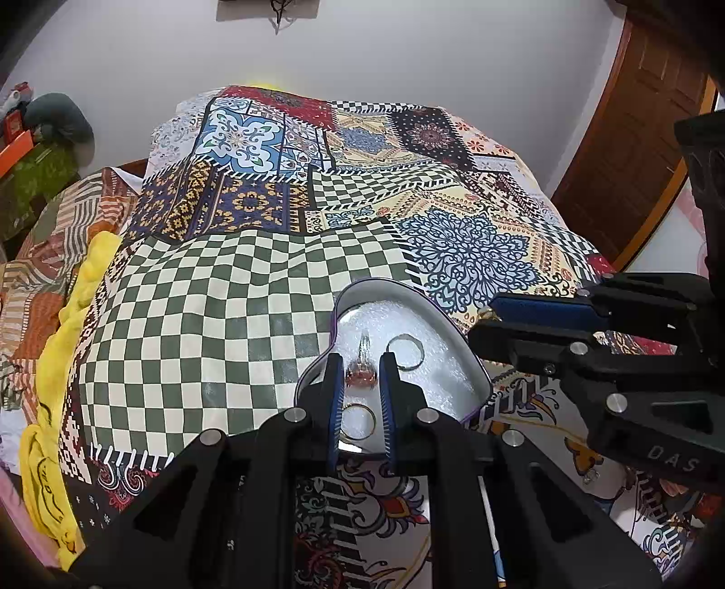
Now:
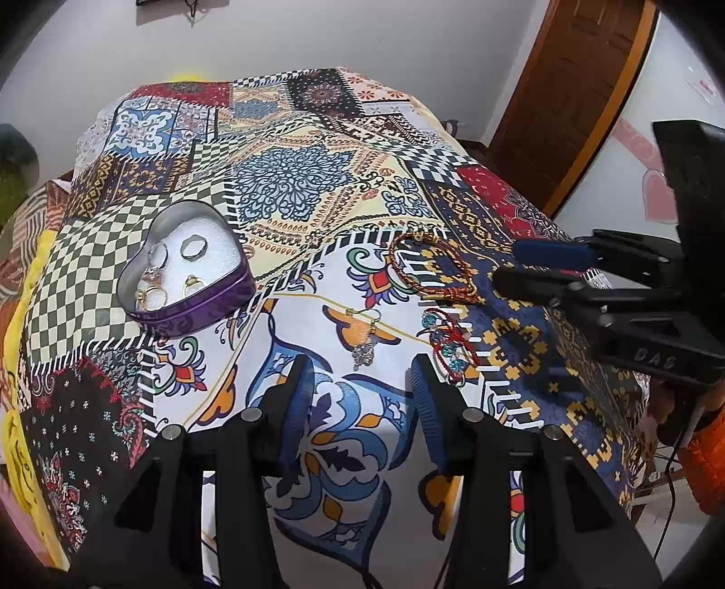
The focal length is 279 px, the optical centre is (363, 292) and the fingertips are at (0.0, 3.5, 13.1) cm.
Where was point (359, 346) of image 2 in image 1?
[585, 470]
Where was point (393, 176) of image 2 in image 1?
[573, 281]
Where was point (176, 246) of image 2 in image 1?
[379, 347]
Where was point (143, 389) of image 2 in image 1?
[339, 530]
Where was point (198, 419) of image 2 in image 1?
[425, 558]
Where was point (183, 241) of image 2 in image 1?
[388, 341]
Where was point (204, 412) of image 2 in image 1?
[429, 547]
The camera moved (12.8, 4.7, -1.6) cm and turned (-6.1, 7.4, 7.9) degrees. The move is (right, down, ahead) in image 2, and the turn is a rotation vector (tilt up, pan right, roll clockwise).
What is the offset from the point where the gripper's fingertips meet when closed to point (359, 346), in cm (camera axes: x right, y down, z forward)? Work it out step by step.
In image 1: (585, 470)
Lens distortion: too large to triangulate
Estimated depth ≈ 13.8 cm
Right of the camera = (x - centre x) * depth / focal length = (359 - 363) * 13.8 / 279 = -0.2 cm
Down from the camera = (y - centre y) * depth / focal length = (346 - 292) * 13.8 / 279 = 2.7 cm
Offset = (right, down, depth) - fingertips = (-0.2, 2.7, 13.8) - (0.0, 3.5, 13.1) = (-0.2, -0.8, 0.7) cm
Between the fingers? maybe
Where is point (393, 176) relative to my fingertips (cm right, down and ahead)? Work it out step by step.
In image 1: (573, 281)
Lens distortion: too large to triangulate
Estimated depth ≈ 23.0 cm
Right of the camera ≈ 2.7 cm
Down from the camera ≈ -10.1 cm
Offset = (right, down, depth) - fingertips = (2.7, -10.1, 23.0) - (0.0, 3.5, 13.1) = (2.7, -13.6, 9.9) cm
Between the fingers? no
